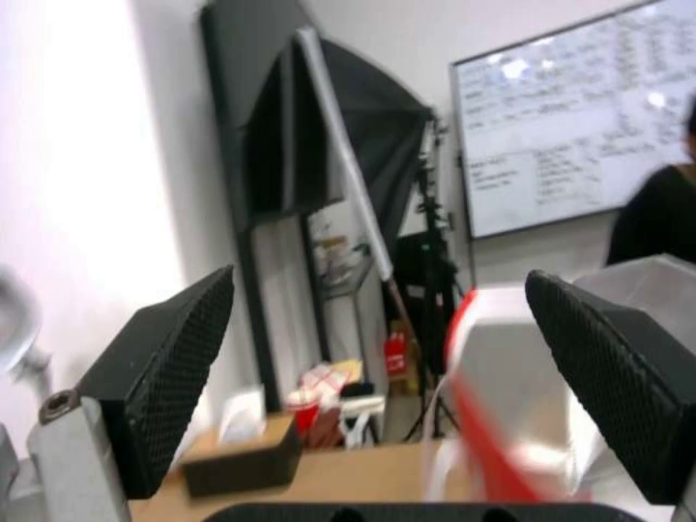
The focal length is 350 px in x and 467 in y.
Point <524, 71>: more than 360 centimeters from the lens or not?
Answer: No
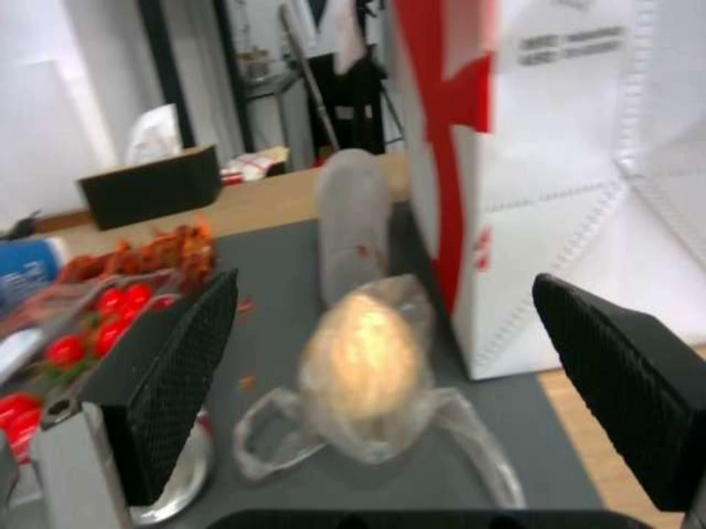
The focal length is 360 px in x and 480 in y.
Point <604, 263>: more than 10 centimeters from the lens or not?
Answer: Yes
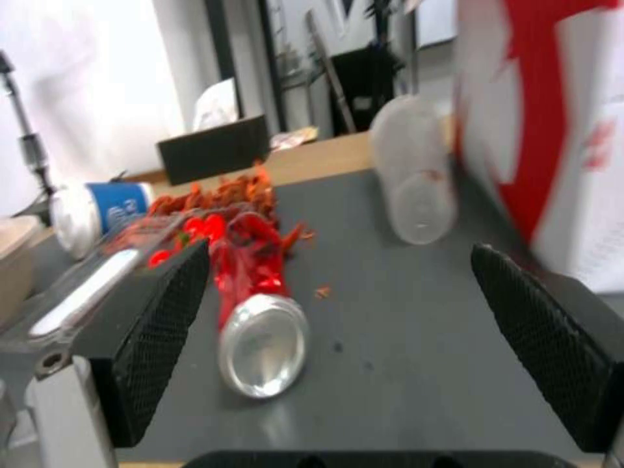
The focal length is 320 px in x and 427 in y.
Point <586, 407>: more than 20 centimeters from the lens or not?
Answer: No
